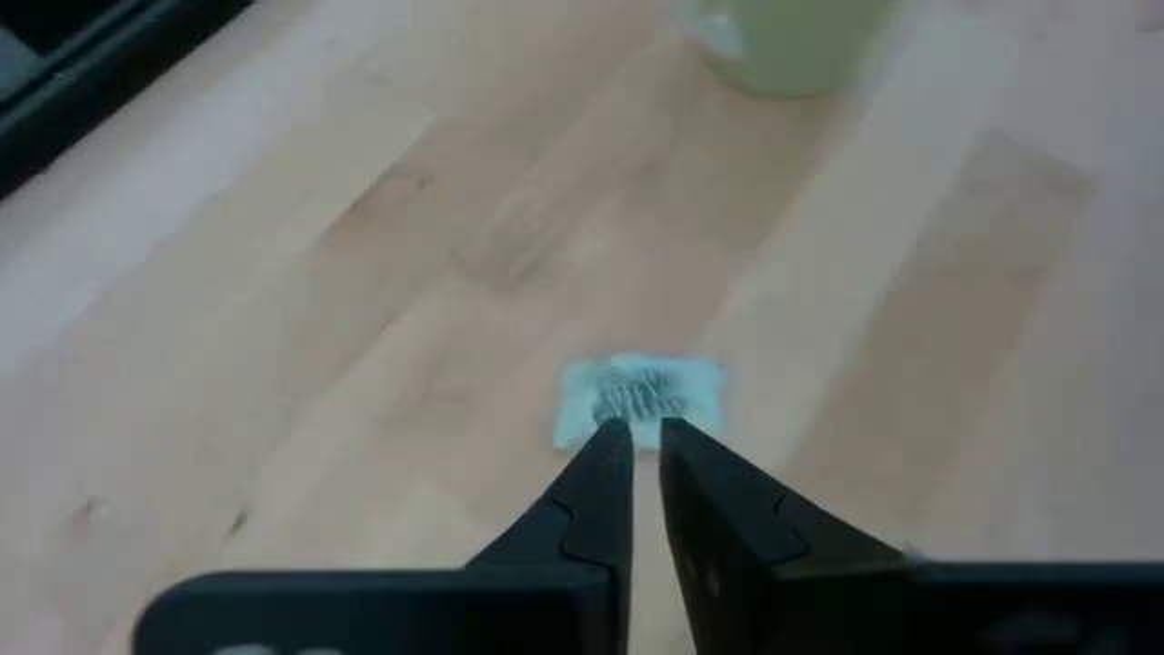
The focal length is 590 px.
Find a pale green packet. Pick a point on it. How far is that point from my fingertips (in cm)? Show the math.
Where the fingertips would meet: pixel (641, 437), depth ≈ 11.0 cm
Pale green packet: pixel (632, 388), depth ≈ 20.7 cm
Ahead = object depth - fingertip depth = 20.7 - 11.0 = 9.7 cm
Right of the fingertips ≈ 0.6 cm
Down from the fingertips ≈ 0.0 cm
Straight-line distance = √(ahead² + right² + down²) = √(9.7² + 0.6² + 0.0²) = 9.7 cm
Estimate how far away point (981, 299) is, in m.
0.220
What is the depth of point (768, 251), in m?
0.227
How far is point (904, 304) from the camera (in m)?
0.220
